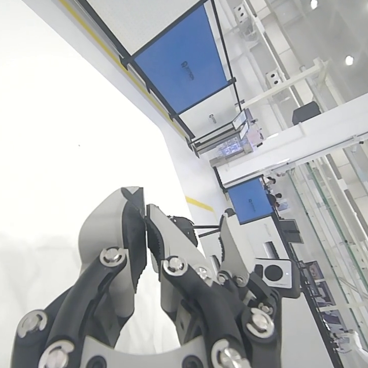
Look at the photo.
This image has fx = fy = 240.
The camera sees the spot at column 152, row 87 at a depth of 2.858 m.
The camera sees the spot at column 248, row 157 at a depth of 4.454 m.
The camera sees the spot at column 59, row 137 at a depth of 0.277 m.
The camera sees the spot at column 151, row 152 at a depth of 0.573 m.
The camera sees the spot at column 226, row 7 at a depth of 5.678 m.
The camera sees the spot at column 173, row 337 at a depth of 0.334 m.
